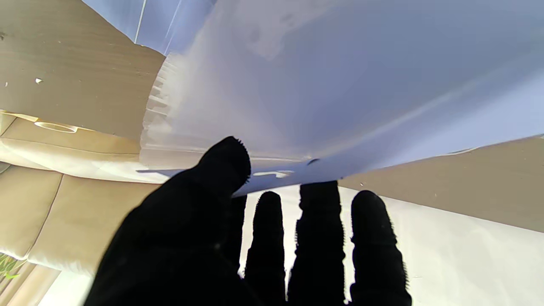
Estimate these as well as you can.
Check whether the distance from the camera to the surface at [82, 229] exceeds 700 mm.
(A) No
(B) Yes
A
ok so the surface at [21, 203] and the surface at [69, 264], which one is further away from the camera in this shot
(A) the surface at [21, 203]
(B) the surface at [69, 264]
A
Which is farther away in this picture, the surface at [42, 94] or the surface at [434, 187]?
(A) the surface at [434, 187]
(B) the surface at [42, 94]
B
Give me the range from the camera to the surface at [14, 55].
(A) 357 mm
(B) 101 mm
(C) 190 mm
A
The surface at [404, 242] — depth?
(A) 229 mm
(B) 398 mm
B
In three-dimensional space, how far apart are the surface at [42, 94] and the surface at [69, 264]?
(A) 693 mm
(B) 1380 mm
(C) 348 mm
C
